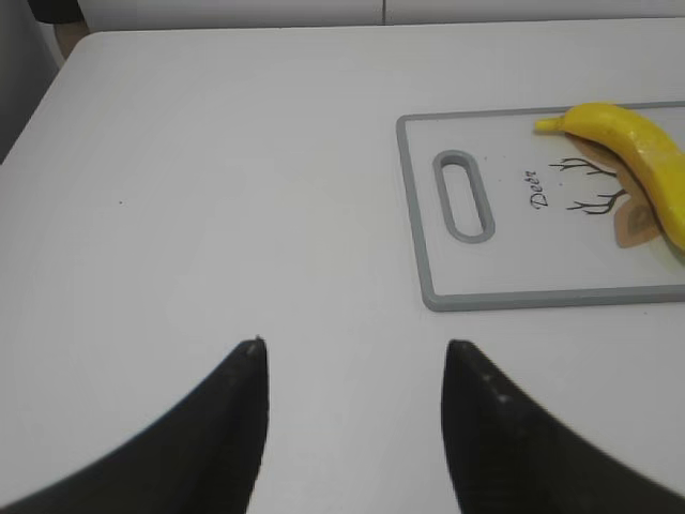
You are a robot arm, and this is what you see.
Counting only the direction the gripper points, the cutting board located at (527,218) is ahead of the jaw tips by 31.9 cm.
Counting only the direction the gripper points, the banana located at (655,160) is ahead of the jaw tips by 33.1 cm.
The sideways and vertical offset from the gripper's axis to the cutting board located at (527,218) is 14.8 cm right and 6.4 cm down.
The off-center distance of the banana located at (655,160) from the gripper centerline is 25.0 cm right.
